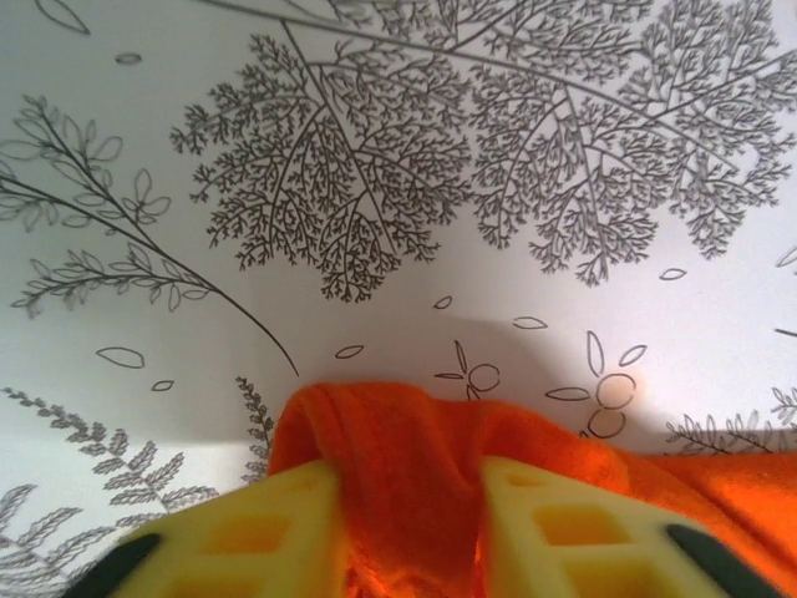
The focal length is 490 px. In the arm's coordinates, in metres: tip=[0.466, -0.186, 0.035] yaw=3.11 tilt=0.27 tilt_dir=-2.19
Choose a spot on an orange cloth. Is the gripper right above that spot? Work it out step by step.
Orange cloth: pixel (405, 449)
Spot straight below the gripper: (412, 477)
Gap right in the picture ≈ -0.002 m
Gap up in the picture ≈ 0.007 m
Picture right, in the arm's axes = (cos(yaw), sin(yaw)) = (cos(3.11), sin(3.11)) = (-1.000, 0.032)
Picture up, in the arm's axes = (-sin(yaw), cos(yaw)) = (-0.032, -1.000)
Move = gap right × picture right + gap up × picture up = -0.002 × (-1.000, 0.032) + 0.007 × (-0.032, -1.000) = (0.002, -0.007) m
Target = tip + move = (0.466, -0.186) + (0.002, -0.007) = (0.468, -0.193) m
Length of the move = √(0.002² + (-0.007)²) = 0.007 m
Lined up (within 0.02 m)? 0.007 < 0.02, so yes
